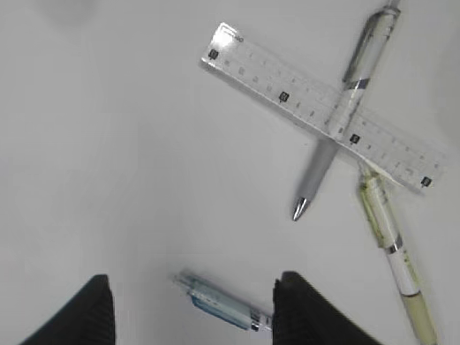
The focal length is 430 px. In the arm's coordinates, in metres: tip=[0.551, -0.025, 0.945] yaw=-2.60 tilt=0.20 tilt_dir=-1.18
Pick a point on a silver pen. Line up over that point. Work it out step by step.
Silver pen: pixel (207, 296)
Where the gripper would land: (179, 179)
Error right in the image: about 0.017 m
Error up in the image: about -0.072 m
Image right, in the arm's axes = (cos(yaw), sin(yaw)) = (cos(-2.60), sin(-2.60)) = (-0.857, -0.516)
Image up, in the arm's axes = (-sin(yaw), cos(yaw)) = (0.516, -0.857)
Move = error right * image right + error up * image up = 0.017 * (-0.857, -0.516) + (-0.072) * (0.516, -0.857) = (-0.052, 0.053) m
New position = tip + move = (0.551, -0.025) + (-0.052, 0.053) = (0.499, 0.028) m
Distance to move = sqrt((-0.052)^2 + 0.053^2) = 0.074 m
Already lined up (within 0.02 m)? 0.074 >= 0.02, so no
